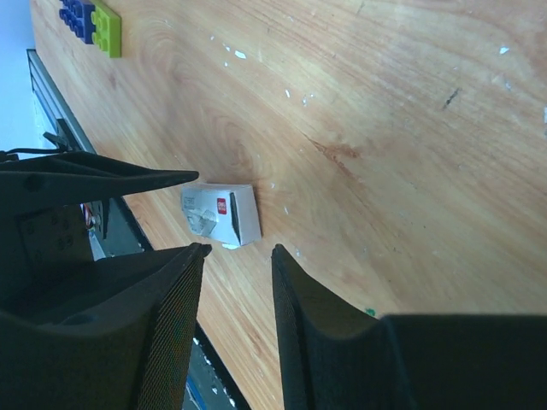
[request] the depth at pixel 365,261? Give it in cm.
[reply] From the viewpoint of this photo, pixel 365,261 is 14.9 cm away.
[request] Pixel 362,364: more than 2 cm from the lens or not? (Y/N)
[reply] Y
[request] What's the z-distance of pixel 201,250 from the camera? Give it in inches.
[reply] Pixel 201,250 appears at a camera distance of 5.4 in.
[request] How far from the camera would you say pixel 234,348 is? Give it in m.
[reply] The z-distance from the camera to pixel 234,348 is 0.258 m.
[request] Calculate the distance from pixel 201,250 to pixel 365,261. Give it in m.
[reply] Measured in 3D, the distance from pixel 201,250 to pixel 365,261 is 0.065 m.
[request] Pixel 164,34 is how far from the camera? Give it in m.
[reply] The camera is separated from pixel 164,34 by 0.231 m.
